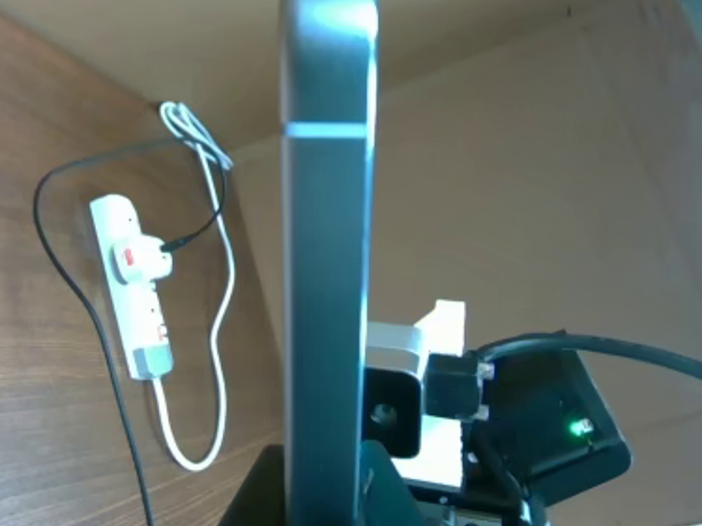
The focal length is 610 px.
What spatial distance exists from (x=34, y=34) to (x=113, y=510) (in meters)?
0.505

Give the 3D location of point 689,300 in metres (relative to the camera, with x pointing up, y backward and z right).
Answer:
(-0.053, -0.871, 0.476)

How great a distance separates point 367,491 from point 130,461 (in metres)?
0.576

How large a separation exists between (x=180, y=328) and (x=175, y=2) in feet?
1.270

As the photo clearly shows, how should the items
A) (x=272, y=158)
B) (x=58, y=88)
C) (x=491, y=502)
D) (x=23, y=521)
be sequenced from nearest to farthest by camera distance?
1. (x=491, y=502)
2. (x=23, y=521)
3. (x=58, y=88)
4. (x=272, y=158)

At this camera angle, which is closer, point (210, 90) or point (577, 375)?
point (577, 375)

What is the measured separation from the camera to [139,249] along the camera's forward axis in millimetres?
619

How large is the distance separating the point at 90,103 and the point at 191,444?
1.388 ft

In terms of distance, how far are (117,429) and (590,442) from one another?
0.461 meters

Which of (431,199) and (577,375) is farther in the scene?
(431,199)

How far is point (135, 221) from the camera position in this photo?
68.0 cm

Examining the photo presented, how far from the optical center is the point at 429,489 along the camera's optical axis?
0.736 feet

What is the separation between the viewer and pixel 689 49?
2.984 ft

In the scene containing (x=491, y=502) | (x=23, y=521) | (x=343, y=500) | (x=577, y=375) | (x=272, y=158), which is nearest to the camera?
(x=343, y=500)

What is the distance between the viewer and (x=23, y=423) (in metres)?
0.472

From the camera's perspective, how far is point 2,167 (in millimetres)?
539

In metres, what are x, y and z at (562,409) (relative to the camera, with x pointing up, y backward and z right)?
(-0.064, -0.268, 0.092)

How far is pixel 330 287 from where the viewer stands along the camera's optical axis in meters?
0.064

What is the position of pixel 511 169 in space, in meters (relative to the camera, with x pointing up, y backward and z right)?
(0.146, -0.957, 0.250)

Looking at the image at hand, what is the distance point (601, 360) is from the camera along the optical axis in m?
0.890

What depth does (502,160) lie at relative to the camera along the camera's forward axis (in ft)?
3.162

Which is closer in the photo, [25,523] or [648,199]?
[25,523]

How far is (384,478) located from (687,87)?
1001 mm
